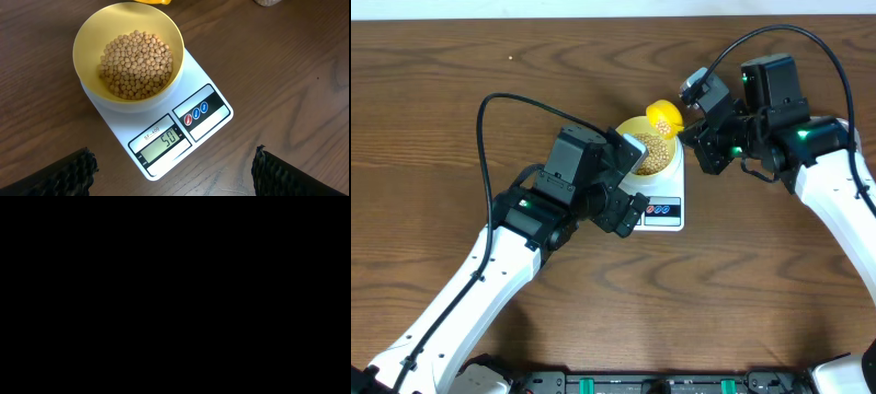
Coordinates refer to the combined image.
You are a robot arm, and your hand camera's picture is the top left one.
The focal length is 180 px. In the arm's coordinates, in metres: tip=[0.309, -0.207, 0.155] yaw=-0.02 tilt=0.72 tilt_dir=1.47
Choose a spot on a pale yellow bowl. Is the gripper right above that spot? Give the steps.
Pale yellow bowl: at (88, 32)
Where the gripper would land: (166, 151)
Gap right in the picture ~ -0.092 m
Gap up in the picture ~ 0.127 m
Picture right, in the arm's axes = (cos(yaw), sin(yaw)) = (cos(-0.02), sin(-0.02)) = (1.000, -0.020)
Picture up, in the arm's axes = (-sin(yaw), cos(yaw)) = (0.020, 1.000)
Move = gap right * picture right + gap up * picture up = -0.092 * (1.000, -0.020) + 0.127 * (0.020, 1.000) = (-0.089, 0.129) m
Goal = tip + move = (0.309, -0.207) + (-0.089, 0.129) = (0.220, -0.078) m
Length of the move = sqrt((-0.089)**2 + 0.129**2) = 0.157 m
Lined up (within 0.02 m)? 0.157 >= 0.02, so no
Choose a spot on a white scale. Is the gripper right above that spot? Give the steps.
White scale: at (210, 126)
Where the gripper would land: (166, 151)
Gap right in the picture ~ 0.060 m
Gap up in the picture ~ 0.035 m
Picture right, in the arm's axes = (cos(yaw), sin(yaw)) = (cos(-0.02), sin(-0.02)) = (1.000, -0.020)
Picture up, in the arm's axes = (-sin(yaw), cos(yaw)) = (0.020, 1.000)
Move = gap right * picture right + gap up * picture up = 0.060 * (1.000, -0.020) + 0.035 * (0.020, 1.000) = (0.061, 0.034) m
Goal = tip + move = (0.309, -0.207) + (0.061, 0.034) = (0.370, -0.173) m
Length of the move = sqrt(0.061**2 + 0.034**2) = 0.070 m
Lined up (within 0.02 m)? 0.070 >= 0.02, so no
